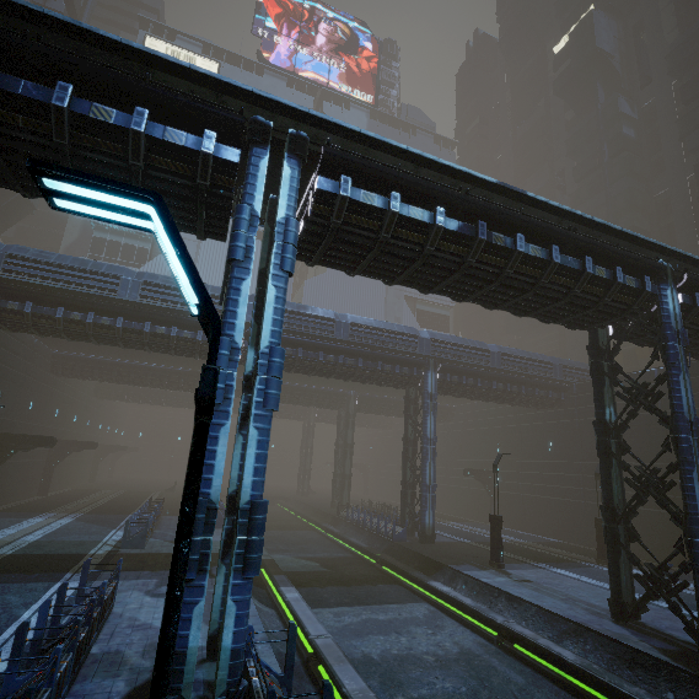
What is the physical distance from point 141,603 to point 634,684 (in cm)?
1353

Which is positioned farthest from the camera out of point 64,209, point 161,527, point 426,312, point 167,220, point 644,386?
point 426,312

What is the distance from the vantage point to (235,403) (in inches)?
2015

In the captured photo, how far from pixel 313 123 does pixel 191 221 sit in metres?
3.86

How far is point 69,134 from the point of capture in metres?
7.97

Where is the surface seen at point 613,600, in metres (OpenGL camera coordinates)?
(8.92, -8.48, -12.94)

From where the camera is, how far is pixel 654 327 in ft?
44.5

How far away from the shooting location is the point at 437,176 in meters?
10.7

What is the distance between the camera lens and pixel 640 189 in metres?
43.7

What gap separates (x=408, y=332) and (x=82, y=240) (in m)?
43.1

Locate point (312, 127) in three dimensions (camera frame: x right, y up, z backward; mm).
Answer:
(-864, 5212, -9480)

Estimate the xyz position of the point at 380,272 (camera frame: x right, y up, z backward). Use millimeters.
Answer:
(928, 2298, -11918)

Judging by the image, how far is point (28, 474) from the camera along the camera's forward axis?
3167 cm

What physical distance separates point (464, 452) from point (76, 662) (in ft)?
129

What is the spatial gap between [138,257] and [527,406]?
45064mm

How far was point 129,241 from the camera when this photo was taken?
47097mm

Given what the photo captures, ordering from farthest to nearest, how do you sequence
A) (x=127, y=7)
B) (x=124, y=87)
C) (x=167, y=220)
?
(x=127, y=7) > (x=124, y=87) > (x=167, y=220)

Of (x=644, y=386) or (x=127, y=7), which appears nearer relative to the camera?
(x=644, y=386)

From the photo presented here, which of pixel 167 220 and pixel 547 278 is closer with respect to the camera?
pixel 167 220

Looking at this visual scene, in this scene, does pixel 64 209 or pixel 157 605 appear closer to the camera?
pixel 64 209

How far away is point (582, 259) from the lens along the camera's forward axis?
40.4 ft

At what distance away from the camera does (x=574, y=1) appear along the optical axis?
186 ft

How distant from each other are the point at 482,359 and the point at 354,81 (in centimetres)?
5777
